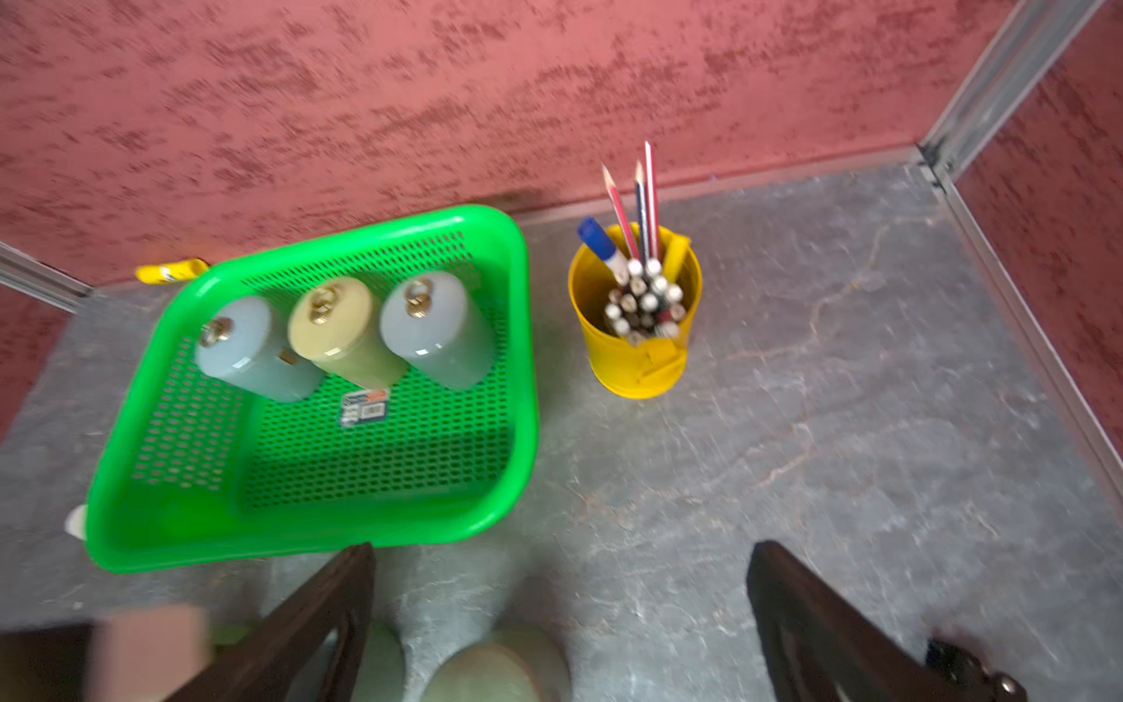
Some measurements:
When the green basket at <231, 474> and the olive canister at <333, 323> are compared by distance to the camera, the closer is the olive canister.
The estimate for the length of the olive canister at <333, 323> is 0.099 m.
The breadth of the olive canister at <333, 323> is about 0.066 m.
